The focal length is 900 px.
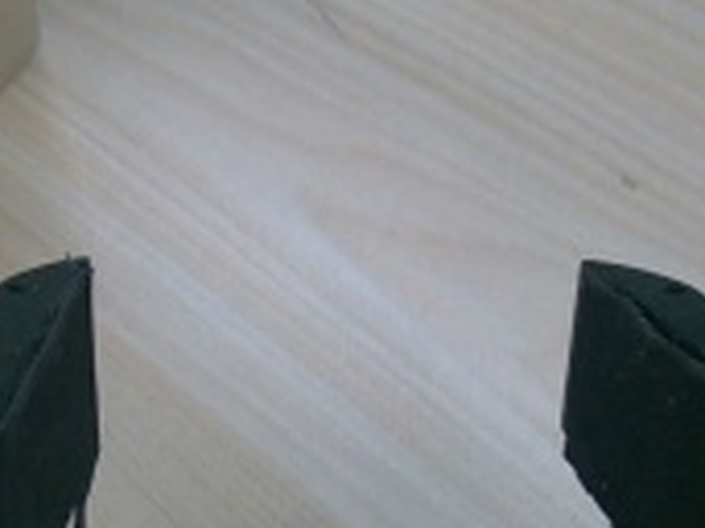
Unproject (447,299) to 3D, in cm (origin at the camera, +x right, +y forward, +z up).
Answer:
(2.0, 19.9, -0.8)

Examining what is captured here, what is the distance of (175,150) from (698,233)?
124mm

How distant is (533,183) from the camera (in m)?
0.219

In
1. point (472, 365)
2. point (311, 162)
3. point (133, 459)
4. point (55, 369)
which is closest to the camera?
point (55, 369)

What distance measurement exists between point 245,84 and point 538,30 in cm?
8.2

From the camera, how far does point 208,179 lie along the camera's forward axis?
209mm

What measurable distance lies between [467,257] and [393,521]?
6.3 cm

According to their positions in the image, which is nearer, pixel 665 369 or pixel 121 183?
pixel 665 369

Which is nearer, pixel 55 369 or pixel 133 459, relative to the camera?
pixel 55 369

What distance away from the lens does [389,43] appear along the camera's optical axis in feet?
0.786

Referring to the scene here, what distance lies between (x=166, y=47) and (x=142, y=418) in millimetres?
104

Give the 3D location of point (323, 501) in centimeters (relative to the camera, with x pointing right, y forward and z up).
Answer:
(-0.6, 17.1, -4.5)

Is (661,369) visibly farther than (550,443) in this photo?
No

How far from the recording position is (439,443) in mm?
180

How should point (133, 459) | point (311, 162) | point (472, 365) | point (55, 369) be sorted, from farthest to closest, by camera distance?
1. point (311, 162)
2. point (472, 365)
3. point (133, 459)
4. point (55, 369)

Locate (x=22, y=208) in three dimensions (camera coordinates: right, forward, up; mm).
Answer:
(-76, 199, 13)

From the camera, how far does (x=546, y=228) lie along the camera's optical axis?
212 mm

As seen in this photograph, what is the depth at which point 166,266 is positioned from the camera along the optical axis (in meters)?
0.195

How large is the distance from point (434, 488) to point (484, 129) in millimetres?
94

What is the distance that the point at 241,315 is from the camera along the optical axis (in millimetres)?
191

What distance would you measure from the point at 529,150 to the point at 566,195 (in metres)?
0.015

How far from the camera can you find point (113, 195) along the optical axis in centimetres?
20.4

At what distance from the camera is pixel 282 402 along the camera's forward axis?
181mm
